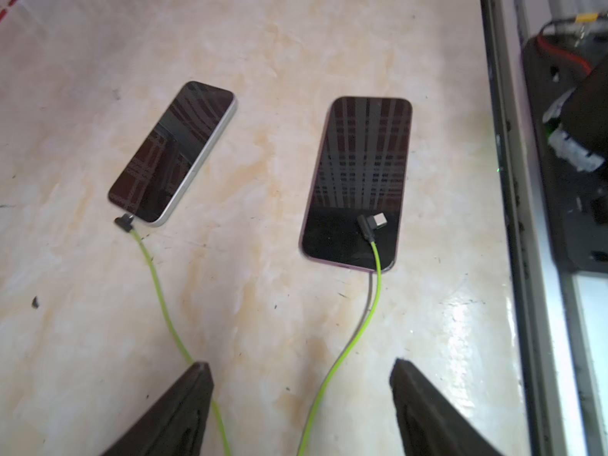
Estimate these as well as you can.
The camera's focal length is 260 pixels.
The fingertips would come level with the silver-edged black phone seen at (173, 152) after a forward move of 19.5 centimetres.
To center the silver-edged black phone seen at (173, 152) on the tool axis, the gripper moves 12.3 centimetres left and 3.6 centimetres up.
